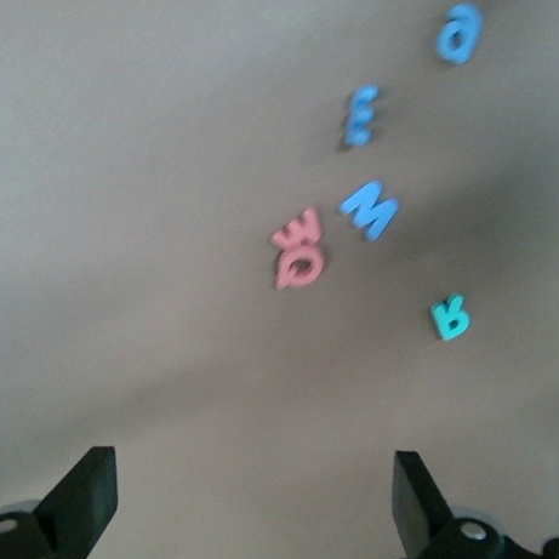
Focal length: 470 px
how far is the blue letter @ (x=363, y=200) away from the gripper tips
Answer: 9.1 inches.
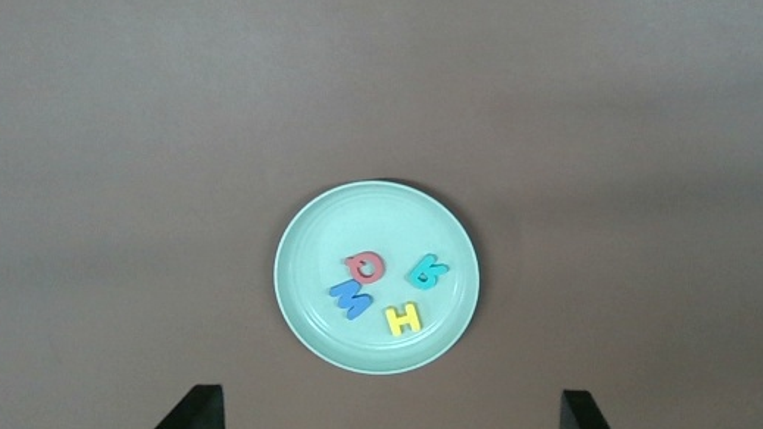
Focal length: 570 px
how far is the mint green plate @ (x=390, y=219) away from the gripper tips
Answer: 15.8 inches.
